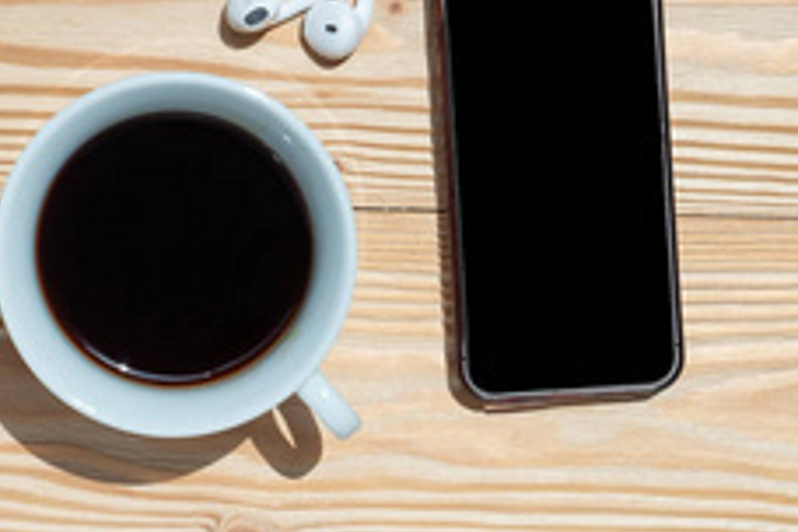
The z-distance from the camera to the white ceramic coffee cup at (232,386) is 51.6 cm.
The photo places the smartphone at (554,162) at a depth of 54.6 cm.
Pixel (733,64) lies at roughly 56.1 cm from the camera.
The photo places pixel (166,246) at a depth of 53.5 cm.
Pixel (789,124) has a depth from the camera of 56.1 cm.
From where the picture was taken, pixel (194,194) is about 53.2 cm away.
